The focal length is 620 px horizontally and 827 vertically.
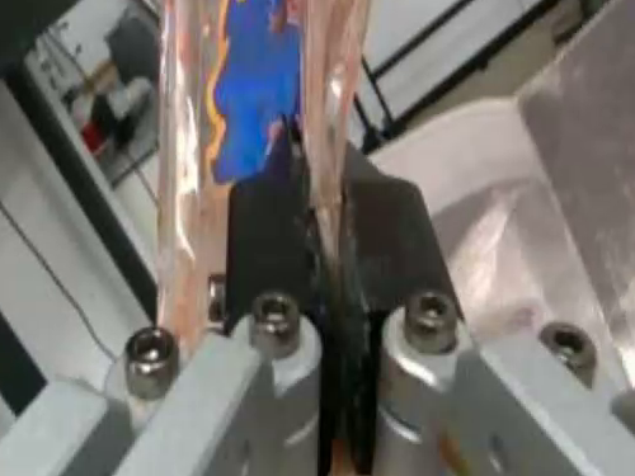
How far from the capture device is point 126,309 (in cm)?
134.0

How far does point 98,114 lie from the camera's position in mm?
1943

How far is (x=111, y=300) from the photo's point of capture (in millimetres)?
1299

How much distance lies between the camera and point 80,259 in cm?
123.6

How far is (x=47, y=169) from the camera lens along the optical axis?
1242mm

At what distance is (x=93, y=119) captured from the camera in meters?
1.94

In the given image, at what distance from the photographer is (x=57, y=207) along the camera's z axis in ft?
4.01

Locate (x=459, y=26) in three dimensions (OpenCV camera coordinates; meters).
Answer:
(0.680, -0.777, 3.010)

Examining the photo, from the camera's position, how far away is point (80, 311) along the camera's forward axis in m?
1.17

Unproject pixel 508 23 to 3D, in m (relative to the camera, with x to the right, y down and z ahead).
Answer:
(0.925, -0.791, 3.046)

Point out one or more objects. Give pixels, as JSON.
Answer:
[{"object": "clear plastic tray", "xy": [271, 0]}]
